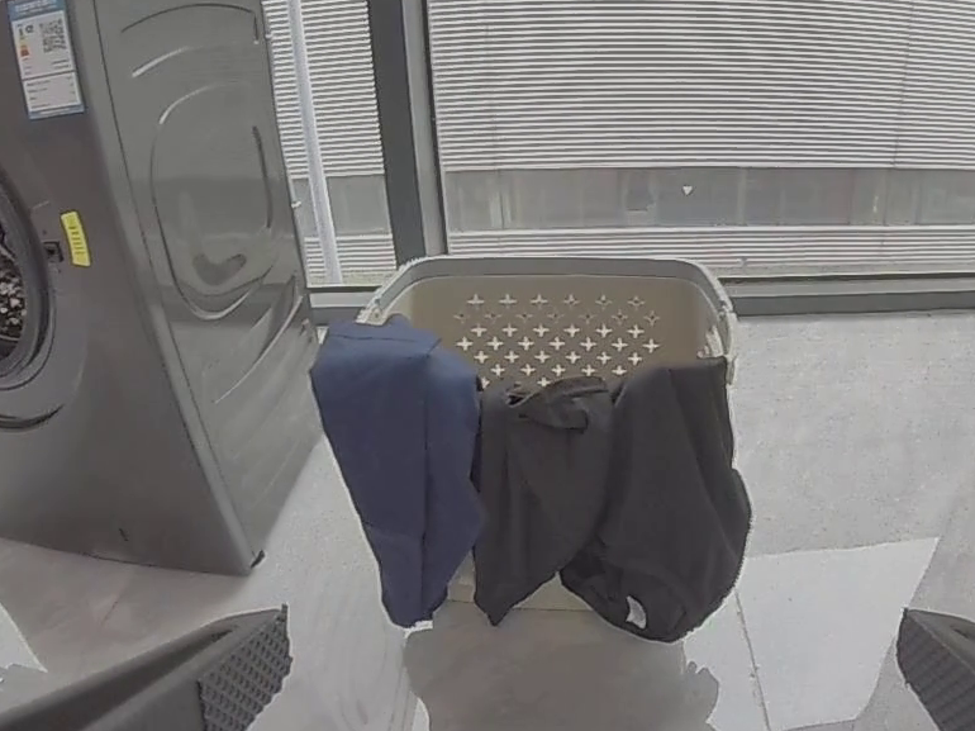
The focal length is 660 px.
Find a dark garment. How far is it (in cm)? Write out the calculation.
Pixel: (545, 440)
Opposite edges: (483, 498), (604, 503)
Size in the image = sqrt((604 - 483)**2 + (503 - 498)**2) = 121 px
Actual size ~ 11.0 cm
Distance from the camera = focal length * actual size / size in the image = 660 * 11.0 / 121 = 60.0 cm
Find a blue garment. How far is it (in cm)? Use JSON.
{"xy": [402, 412], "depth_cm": 56.2}
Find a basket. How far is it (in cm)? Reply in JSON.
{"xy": [519, 318], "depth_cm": 83.2}
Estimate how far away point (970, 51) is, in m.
1.242
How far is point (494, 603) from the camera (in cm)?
61.9
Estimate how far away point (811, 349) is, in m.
1.271
